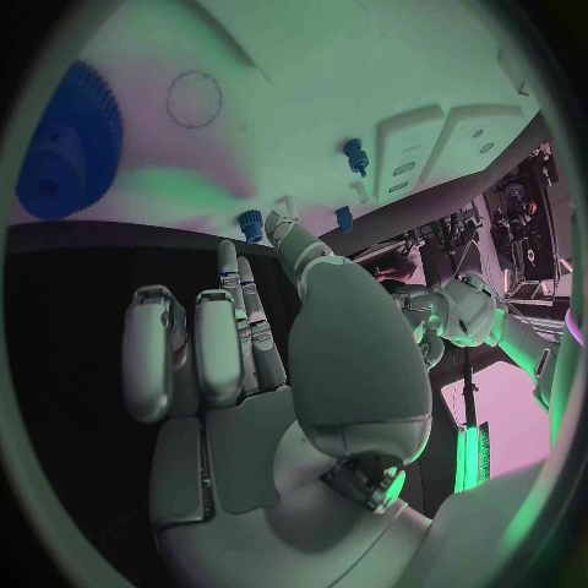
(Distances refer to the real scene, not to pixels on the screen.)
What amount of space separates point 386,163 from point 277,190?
96mm

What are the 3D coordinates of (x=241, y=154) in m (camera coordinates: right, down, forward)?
(-0.028, -0.064, 0.081)

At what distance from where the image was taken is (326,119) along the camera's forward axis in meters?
0.073

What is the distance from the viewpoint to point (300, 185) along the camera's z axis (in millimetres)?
129

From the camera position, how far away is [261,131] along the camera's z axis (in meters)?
0.071

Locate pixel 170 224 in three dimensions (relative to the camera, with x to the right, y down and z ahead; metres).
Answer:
(-0.093, -0.043, 0.105)

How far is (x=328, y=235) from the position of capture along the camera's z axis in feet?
0.981

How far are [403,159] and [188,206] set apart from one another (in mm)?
178

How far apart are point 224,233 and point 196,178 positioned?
7.5 cm

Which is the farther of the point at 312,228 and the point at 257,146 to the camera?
the point at 312,228

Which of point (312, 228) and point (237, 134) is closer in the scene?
point (237, 134)

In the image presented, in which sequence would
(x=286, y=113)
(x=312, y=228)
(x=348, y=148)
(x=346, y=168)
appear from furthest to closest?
(x=312, y=228) → (x=346, y=168) → (x=348, y=148) → (x=286, y=113)

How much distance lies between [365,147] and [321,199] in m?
0.066

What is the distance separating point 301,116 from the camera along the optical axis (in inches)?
2.71

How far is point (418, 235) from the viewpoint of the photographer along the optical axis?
3.381 ft

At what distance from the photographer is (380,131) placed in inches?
3.25

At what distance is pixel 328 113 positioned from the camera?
6.9 centimetres
